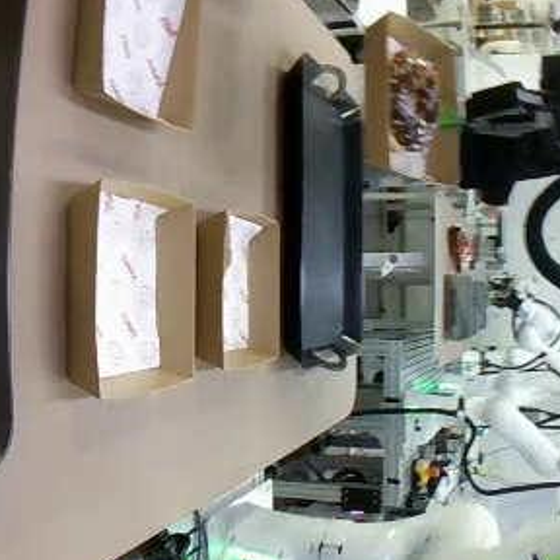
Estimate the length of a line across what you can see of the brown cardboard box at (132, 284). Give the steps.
Real size ≈ 15.7 cm
Edges: (132, 183), (132, 395)
Apparent size = 395 − 183 = 212 px
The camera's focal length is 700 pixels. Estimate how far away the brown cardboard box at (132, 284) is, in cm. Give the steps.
Depth = focal length × real size ÷ apparent size = 700 × 15.7 ÷ 212 = 51.8 cm
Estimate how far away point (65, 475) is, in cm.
44.2
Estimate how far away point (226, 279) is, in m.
0.675
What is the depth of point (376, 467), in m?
2.708
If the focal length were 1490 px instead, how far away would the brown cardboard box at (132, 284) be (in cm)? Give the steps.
Depth = focal length × real size ÷ apparent size = 1490 × 15.7 ÷ 212 = 110.3 cm
